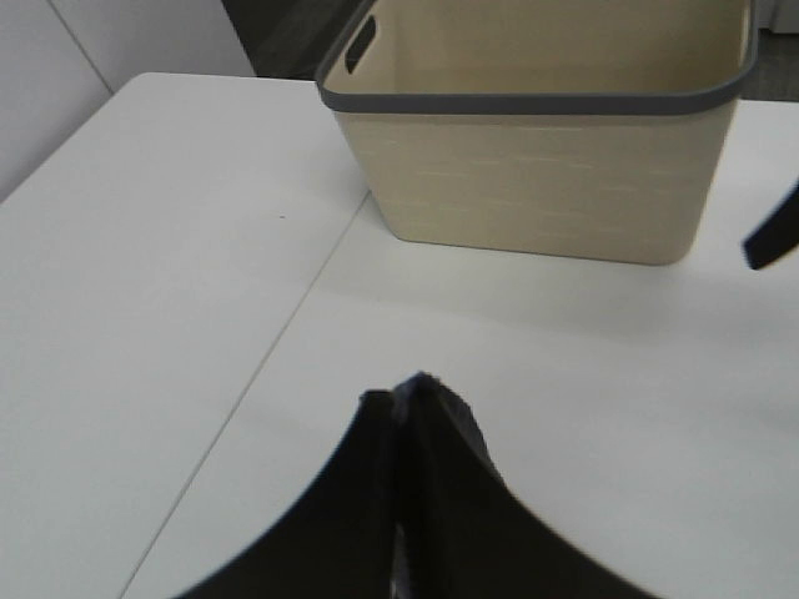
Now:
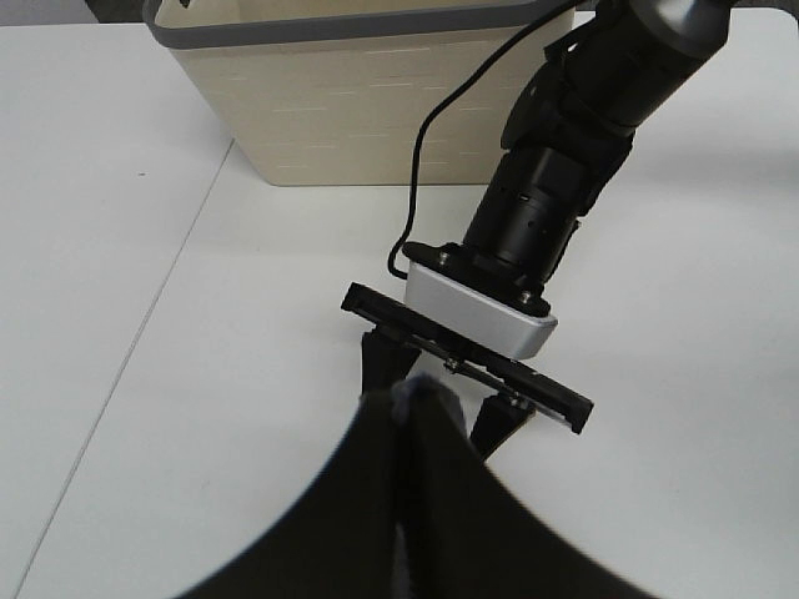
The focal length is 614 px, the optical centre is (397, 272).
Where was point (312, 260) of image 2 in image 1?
[433, 317]
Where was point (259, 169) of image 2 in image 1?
[391, 224]
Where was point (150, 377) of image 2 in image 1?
[268, 410]
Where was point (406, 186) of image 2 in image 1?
[532, 254]
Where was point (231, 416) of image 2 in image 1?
hidden
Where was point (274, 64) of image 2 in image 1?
[425, 131]
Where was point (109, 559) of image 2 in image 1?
hidden
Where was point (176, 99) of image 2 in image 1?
[319, 150]
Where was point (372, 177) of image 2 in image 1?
[500, 243]
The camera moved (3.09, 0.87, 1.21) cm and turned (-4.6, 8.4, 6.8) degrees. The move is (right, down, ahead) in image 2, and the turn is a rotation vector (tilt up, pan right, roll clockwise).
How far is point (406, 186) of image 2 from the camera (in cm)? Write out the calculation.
Same point in image 1: (532, 254)
Lens distortion: small
Without the rotation = (532, 254) rotated by (4.6, -8.4, -6.8) degrees = (435, 195)
Disparity in x = 435 − 406 = 29 px
Pixels from centre = 435 − 397 = 38 px
Depth = (focal length × move right − pixels from centre × move ahead) / disparity = (614 × 3.09 − 38 × 1.21) / 29 = (1897.26 − 45.98) / 29 = 1851.28 / 29 = 63.8 cm
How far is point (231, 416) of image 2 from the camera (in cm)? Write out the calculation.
Same point in image 1: hidden, so can't triangulate
Depth ≈ 53.8 cm
